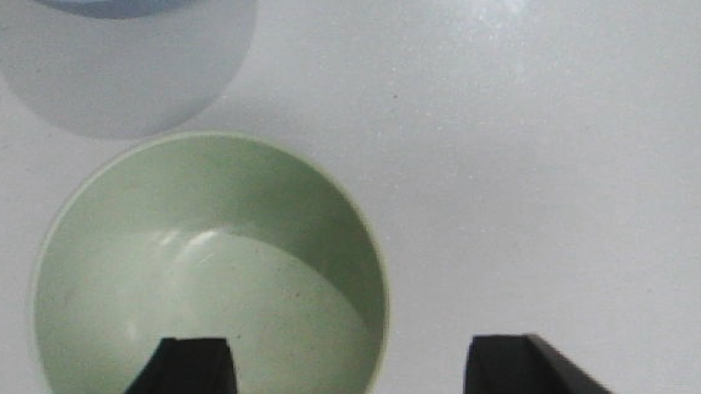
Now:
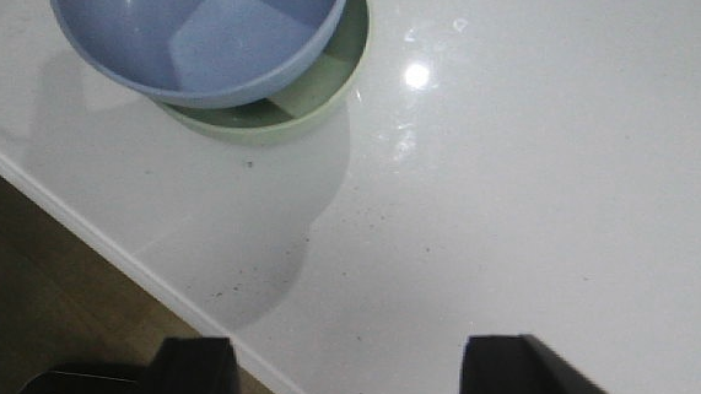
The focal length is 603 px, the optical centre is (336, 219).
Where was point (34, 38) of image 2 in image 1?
out of view
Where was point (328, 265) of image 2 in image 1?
out of view
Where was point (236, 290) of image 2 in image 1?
out of view
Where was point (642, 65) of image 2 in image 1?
out of view
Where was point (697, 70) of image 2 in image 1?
out of view
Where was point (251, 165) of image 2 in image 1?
out of view
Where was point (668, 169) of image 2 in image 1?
out of view
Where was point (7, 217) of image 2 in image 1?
hidden
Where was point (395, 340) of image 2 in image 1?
out of view
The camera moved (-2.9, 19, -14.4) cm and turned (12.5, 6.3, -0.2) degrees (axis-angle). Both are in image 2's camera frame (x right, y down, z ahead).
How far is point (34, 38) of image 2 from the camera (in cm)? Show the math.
In image 1: out of view, so can't triangulate
Depth ≈ 40.5 cm
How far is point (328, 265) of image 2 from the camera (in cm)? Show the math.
In image 1: out of view, so can't triangulate
Depth ≈ 36.0 cm
